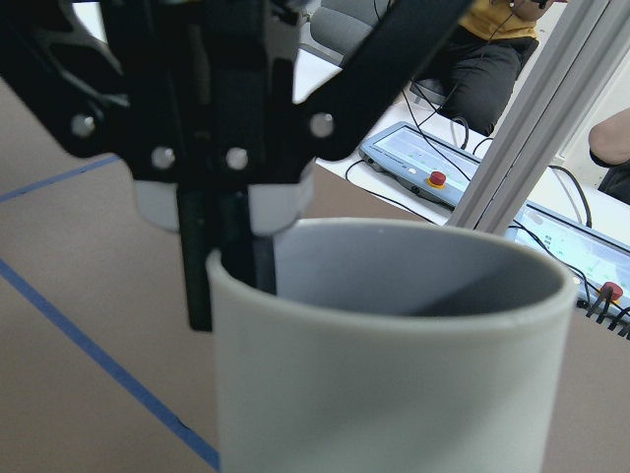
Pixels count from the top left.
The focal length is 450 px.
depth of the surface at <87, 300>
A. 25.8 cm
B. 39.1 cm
B
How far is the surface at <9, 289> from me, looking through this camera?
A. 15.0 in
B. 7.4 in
A
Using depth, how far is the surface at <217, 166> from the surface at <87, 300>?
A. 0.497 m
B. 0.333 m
B
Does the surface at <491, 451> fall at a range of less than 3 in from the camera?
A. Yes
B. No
B
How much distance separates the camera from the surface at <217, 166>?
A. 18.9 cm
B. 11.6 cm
B
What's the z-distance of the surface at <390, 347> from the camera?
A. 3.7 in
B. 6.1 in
A
